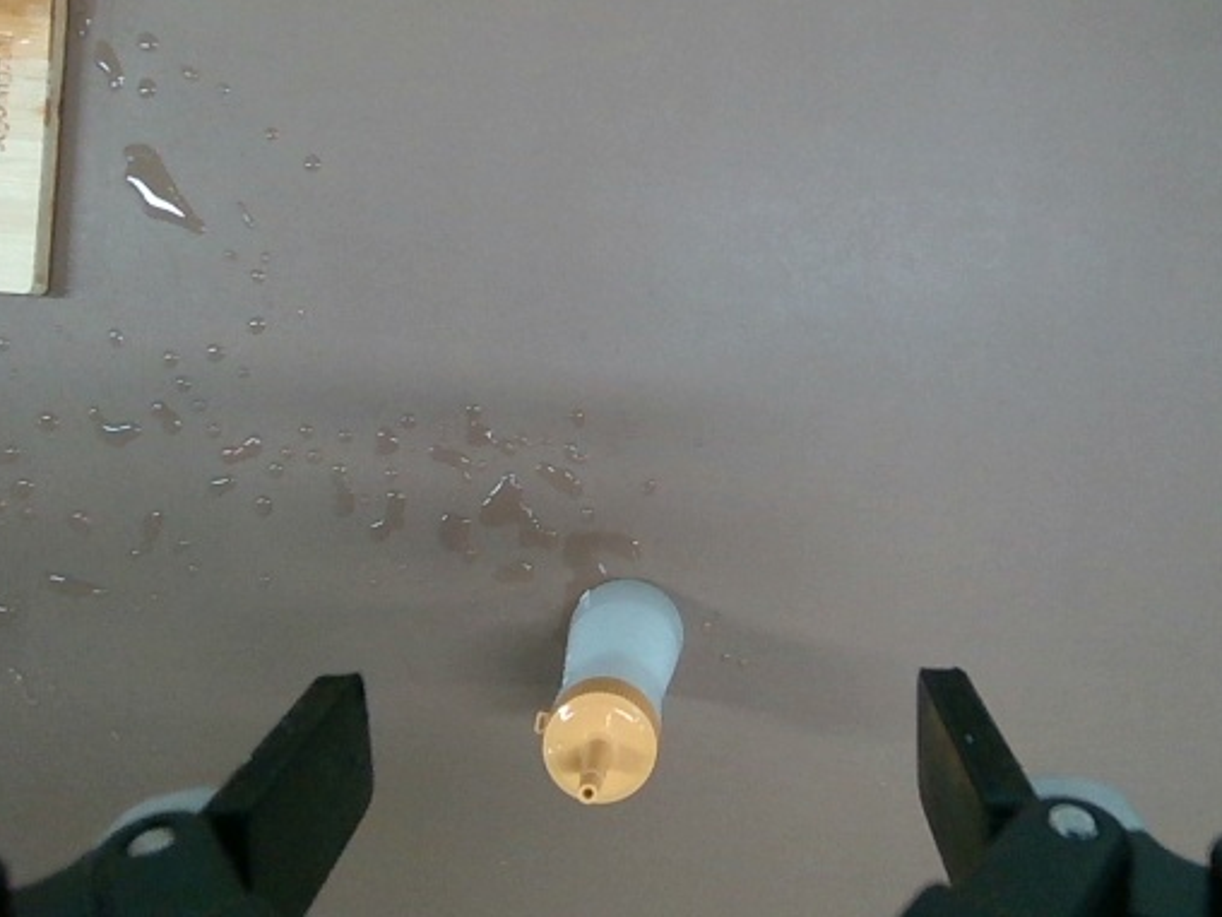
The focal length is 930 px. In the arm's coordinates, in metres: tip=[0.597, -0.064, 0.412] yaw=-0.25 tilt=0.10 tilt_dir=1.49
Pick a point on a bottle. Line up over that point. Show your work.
Bottle: pixel (626, 634)
Where the gripper would land: (695, 425)
Offset right in the image ≈ -0.037 m
Offset up in the image ≈ -0.103 m
Image right, in the arm's axes = (cos(yaw), sin(yaw)) = (cos(-0.25), sin(-0.25)) = (0.969, -0.247)
Image up, in the arm's axes = (-sin(yaw), cos(yaw)) = (0.247, 0.969)
Move = offset right × image right + offset up × image up = -0.037 × (0.969, -0.247) + (-0.103) × (0.247, 0.969) = (-0.061, -0.091) m
New position = tip + move = (0.597, -0.064) + (-0.061, -0.091) = (0.536, -0.155) m
Distance to move = √((-0.061)² + (-0.091)²) = 0.110 m
Lined up already (within 0.02 m)? 0.110 ≥ 0.02, so no
